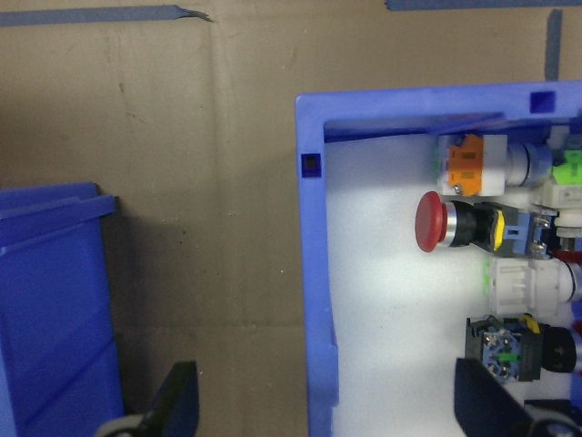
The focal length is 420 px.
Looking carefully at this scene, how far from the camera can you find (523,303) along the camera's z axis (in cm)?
27.6

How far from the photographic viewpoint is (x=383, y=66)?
0.290 m

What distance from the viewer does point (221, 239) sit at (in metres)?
0.314

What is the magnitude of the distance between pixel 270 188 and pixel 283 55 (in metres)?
0.092

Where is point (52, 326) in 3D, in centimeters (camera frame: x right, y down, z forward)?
(-14.1, 6.3, 24.4)

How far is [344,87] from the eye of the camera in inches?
11.57

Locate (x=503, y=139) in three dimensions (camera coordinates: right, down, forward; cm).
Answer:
(12.5, -4.7, 25.2)

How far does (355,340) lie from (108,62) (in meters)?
0.267

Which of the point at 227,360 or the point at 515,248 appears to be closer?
the point at 515,248

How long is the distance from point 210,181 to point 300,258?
87 millimetres

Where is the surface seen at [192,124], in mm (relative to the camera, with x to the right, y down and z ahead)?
(-74, -67, 302)

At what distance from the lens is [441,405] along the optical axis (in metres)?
0.315

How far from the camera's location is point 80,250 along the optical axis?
0.280m

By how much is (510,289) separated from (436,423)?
0.399 feet

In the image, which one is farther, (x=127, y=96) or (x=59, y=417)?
(x=127, y=96)

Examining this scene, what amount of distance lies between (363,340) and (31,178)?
27.4cm

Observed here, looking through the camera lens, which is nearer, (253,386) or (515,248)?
(515,248)

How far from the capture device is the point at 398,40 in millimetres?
287

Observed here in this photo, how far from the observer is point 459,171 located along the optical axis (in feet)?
0.858

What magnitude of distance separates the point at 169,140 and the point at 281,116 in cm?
8.3

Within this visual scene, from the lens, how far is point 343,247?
0.988 ft
